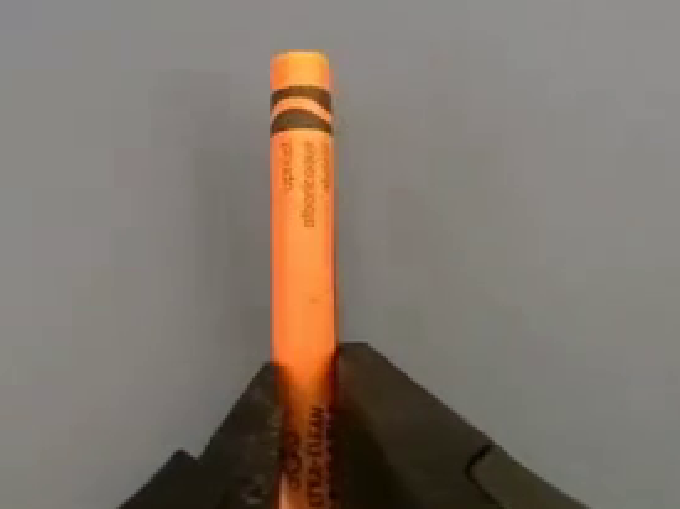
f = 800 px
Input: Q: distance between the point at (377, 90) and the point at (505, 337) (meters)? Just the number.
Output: 0.044
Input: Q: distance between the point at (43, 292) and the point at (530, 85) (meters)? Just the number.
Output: 0.084
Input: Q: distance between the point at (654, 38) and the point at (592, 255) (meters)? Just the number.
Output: 0.039
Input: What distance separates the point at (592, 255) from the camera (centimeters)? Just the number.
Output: 12.8
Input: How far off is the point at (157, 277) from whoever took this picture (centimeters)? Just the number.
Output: 12.0
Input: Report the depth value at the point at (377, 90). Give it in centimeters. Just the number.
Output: 13.2
